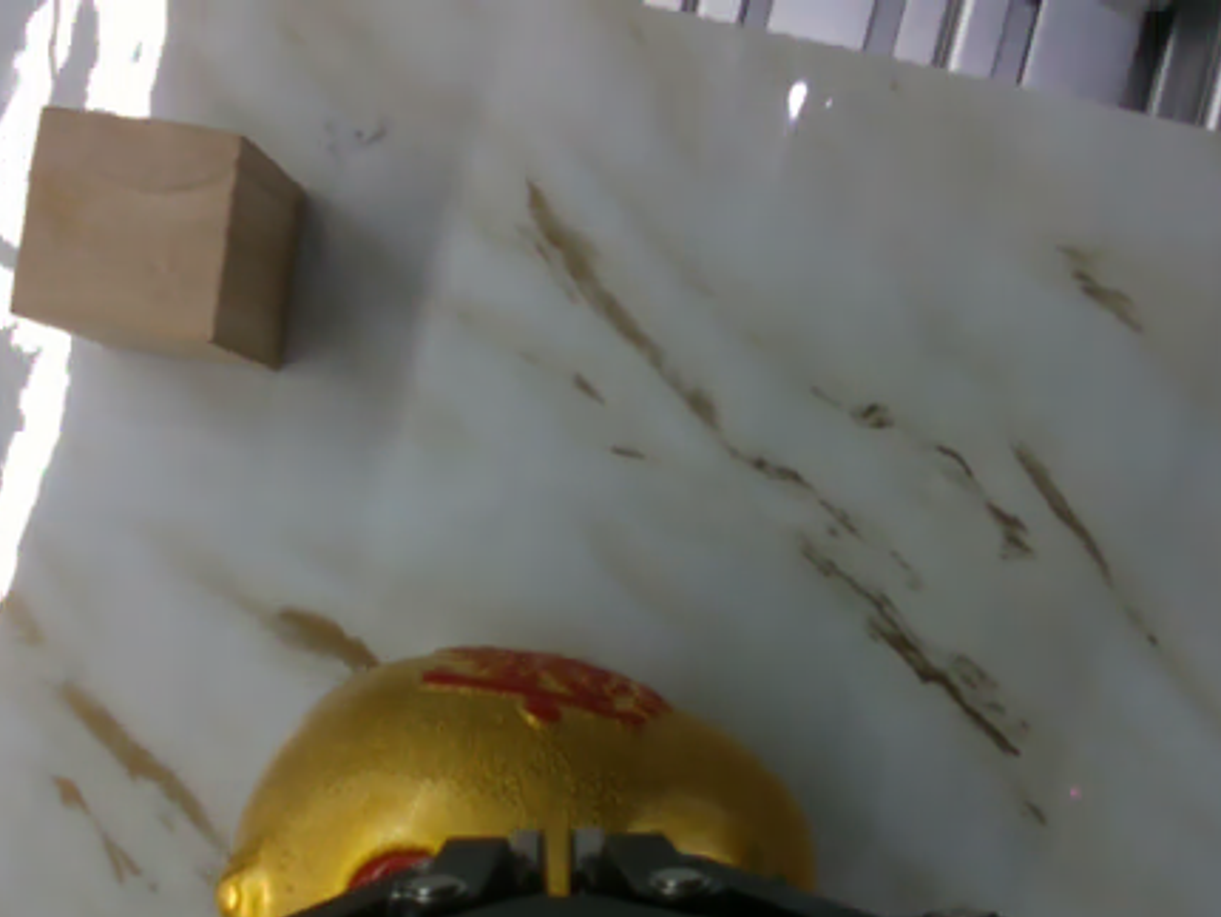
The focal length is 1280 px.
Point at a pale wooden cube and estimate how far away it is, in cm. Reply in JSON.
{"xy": [163, 202], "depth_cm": 35.5}
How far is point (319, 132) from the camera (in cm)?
41.3
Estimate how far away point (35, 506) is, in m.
0.42
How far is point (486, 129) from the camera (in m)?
0.41
